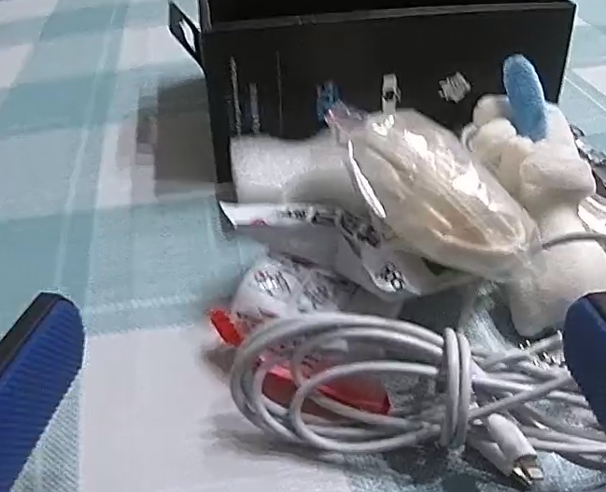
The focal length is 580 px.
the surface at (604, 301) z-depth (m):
0.104
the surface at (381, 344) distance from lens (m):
0.147
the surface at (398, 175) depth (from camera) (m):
0.152
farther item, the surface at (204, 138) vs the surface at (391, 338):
surface at (204, 138)
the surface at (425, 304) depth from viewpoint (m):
0.202
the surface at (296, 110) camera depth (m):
0.241
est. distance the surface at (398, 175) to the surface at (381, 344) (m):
0.045
